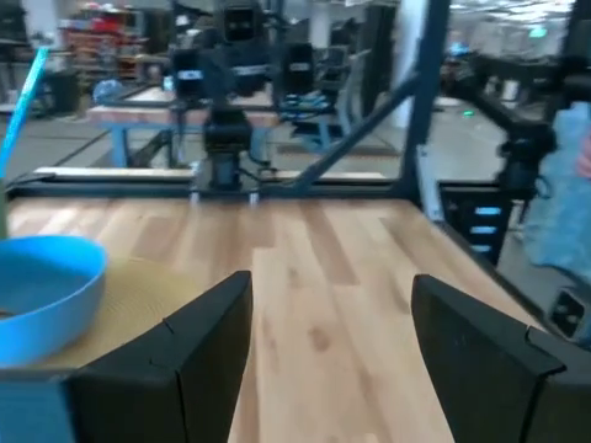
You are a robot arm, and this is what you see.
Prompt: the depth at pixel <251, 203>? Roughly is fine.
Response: 78 cm

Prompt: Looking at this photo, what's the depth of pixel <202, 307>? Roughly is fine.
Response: 8 cm

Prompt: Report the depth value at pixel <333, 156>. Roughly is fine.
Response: 82 cm

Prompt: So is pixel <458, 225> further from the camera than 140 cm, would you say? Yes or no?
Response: No

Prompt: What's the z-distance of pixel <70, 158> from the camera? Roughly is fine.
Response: 381 cm

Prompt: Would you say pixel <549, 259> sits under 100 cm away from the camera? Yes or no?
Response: No

